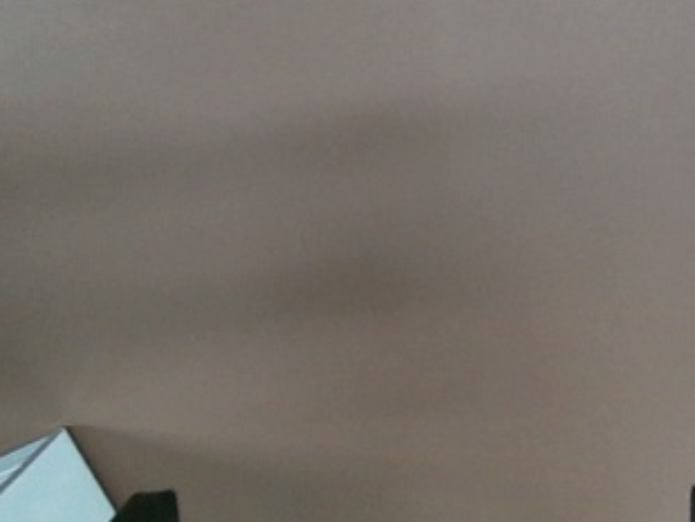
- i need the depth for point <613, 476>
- The distance from the camera to point <613, 476> is 62.5 centimetres.
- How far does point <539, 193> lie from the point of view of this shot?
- The camera is separated from point <539, 193> by 56.8 centimetres.
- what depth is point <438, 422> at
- By my estimate, point <438, 422> is 63.4 centimetres from the camera.
